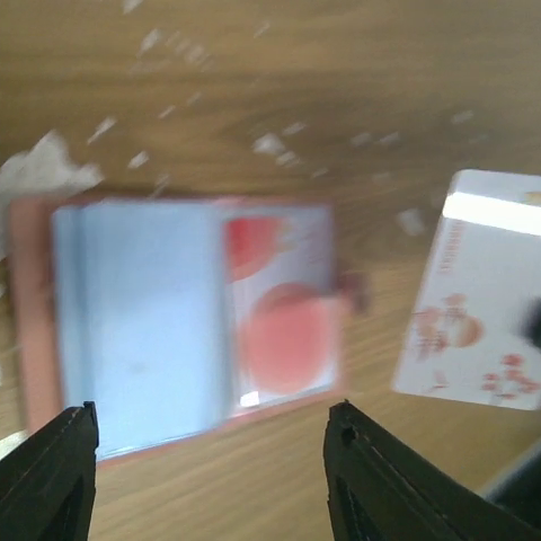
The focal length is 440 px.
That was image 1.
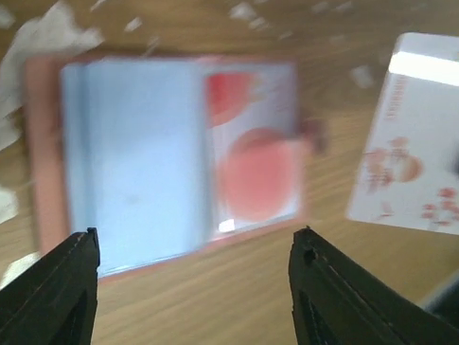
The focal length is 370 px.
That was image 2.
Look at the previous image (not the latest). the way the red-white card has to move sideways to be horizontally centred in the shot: left.
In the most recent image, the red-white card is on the right.
